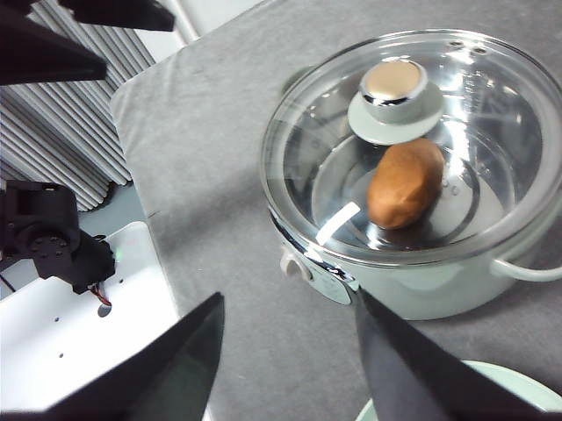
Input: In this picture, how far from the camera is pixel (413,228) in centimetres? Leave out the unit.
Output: 37.0
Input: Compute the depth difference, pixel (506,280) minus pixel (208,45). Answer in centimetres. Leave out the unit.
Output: -42.1
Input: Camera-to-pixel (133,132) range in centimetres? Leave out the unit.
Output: 65.5
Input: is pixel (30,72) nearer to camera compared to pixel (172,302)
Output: Yes.
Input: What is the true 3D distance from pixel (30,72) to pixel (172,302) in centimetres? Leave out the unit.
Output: 33.2
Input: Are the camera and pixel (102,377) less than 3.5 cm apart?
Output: No.
